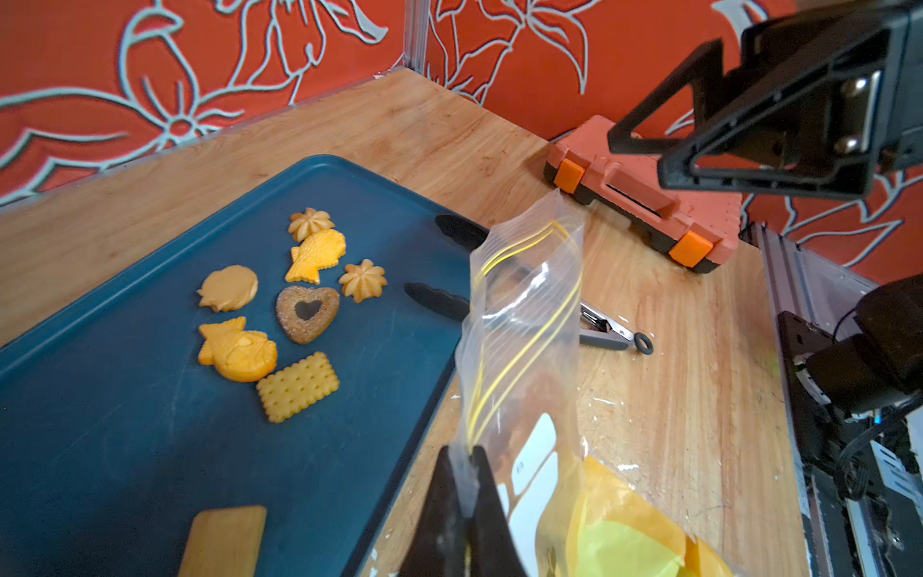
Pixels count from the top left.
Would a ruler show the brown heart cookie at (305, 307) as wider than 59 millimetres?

No.

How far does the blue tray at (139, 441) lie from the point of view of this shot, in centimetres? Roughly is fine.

20 centimetres.

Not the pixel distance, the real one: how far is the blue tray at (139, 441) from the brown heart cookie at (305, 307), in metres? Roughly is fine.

0.12 metres.

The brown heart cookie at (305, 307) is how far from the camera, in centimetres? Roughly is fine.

27 centimetres.

